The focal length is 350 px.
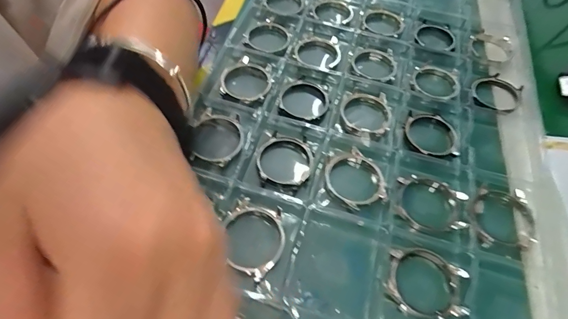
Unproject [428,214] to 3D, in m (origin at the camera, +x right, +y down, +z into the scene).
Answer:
(0.112, 0.043, 0.272)

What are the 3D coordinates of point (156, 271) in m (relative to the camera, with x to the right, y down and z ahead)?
(-0.034, 0.030, 0.094)

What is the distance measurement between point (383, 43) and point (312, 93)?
107 mm

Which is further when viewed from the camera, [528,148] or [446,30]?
[446,30]

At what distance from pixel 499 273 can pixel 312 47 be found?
26.7 cm

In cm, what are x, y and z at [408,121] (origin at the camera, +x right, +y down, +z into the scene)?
(11.3, -3.5, 31.8)

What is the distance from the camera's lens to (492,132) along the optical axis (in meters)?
0.326

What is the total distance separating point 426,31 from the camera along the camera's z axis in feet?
1.314

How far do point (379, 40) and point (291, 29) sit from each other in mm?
95

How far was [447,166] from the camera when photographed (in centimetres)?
29.6

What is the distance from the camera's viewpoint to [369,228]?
263mm

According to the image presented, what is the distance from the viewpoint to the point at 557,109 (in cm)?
39.1

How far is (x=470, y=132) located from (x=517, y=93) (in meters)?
0.074

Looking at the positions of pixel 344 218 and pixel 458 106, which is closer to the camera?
pixel 344 218

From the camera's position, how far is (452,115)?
1.088 feet

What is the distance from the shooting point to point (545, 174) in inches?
12.02

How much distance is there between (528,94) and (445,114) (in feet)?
0.311

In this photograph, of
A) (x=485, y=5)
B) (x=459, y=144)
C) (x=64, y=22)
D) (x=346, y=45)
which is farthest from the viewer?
(x=485, y=5)

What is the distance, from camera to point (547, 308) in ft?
0.792

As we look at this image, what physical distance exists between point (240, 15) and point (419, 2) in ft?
0.710

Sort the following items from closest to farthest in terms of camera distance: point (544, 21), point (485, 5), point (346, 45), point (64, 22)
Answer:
point (64, 22) → point (346, 45) → point (485, 5) → point (544, 21)

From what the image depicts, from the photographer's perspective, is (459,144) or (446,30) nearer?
(459,144)

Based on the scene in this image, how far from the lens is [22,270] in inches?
3.92
